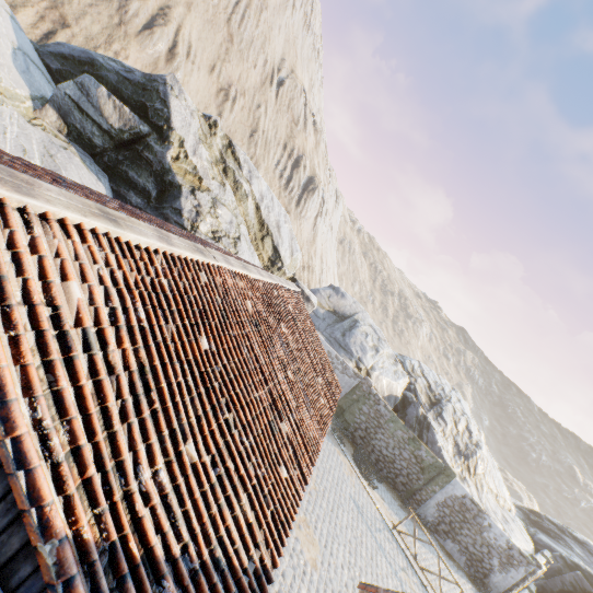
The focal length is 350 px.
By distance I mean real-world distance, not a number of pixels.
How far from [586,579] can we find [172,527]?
34.9 metres

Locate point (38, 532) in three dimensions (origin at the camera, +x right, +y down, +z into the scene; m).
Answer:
(-1.48, 1.35, 1.98)

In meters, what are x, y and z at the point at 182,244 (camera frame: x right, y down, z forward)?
(-1.80, -0.82, 5.43)

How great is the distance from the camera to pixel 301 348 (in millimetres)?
10138

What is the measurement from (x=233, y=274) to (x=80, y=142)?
12.0m

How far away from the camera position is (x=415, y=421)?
75.1 ft

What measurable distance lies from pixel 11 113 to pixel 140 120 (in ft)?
16.2

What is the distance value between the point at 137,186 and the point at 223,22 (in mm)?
36469

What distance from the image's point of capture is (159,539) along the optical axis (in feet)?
8.96

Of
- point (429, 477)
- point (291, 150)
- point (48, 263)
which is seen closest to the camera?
point (48, 263)

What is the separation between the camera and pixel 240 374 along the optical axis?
17.8ft

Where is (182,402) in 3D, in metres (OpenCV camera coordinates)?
(-1.24, 1.14, 3.77)

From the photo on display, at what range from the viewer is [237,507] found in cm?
398

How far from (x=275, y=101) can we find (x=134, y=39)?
72.8 feet

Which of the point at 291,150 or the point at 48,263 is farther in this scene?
the point at 291,150

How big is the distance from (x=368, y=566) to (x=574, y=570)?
2445cm

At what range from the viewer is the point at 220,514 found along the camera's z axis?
11.8 feet

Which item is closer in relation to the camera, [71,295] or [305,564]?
[71,295]

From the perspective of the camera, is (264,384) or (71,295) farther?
(264,384)

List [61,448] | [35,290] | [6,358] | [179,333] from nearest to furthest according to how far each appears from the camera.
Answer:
[6,358], [61,448], [35,290], [179,333]

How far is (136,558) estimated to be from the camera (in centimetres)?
245

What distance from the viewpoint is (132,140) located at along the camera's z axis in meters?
15.3

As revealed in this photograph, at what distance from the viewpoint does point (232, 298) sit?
21.3 ft
